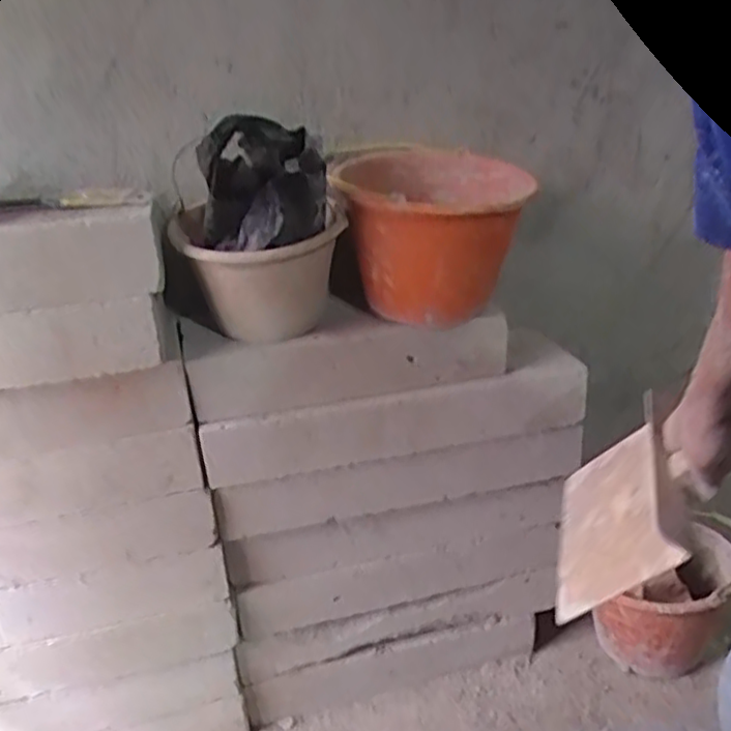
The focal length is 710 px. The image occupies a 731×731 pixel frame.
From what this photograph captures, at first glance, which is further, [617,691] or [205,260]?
[617,691]

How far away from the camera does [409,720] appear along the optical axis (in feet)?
4.015

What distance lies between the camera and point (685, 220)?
125.7cm

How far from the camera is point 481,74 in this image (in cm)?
112.9

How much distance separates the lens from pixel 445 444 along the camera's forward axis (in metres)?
1.105

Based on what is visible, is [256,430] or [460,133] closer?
[256,430]

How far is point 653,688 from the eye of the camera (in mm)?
1262

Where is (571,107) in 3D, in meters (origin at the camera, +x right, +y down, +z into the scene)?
(0.342, -0.430, 1.177)

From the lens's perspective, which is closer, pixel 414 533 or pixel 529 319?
pixel 414 533

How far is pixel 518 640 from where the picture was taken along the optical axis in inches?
51.82

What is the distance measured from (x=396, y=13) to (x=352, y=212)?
332 millimetres

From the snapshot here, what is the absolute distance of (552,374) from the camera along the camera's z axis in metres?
1.121

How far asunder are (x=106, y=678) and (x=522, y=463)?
0.735 metres

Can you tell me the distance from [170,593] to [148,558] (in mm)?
77

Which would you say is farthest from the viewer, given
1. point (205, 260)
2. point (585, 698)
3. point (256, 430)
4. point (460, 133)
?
point (585, 698)

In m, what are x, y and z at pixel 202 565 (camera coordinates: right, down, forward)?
(-0.245, 0.301, 1.061)

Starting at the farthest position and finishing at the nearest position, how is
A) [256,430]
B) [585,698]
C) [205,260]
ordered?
[585,698]
[256,430]
[205,260]

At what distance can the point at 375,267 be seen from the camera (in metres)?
1.006

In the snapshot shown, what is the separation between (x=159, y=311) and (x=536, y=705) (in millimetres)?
933

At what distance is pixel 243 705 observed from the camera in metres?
1.199

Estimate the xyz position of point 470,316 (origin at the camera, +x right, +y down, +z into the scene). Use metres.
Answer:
(0.153, -0.071, 1.027)

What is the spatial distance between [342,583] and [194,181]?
672 millimetres

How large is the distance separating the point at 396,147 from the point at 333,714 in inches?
38.06
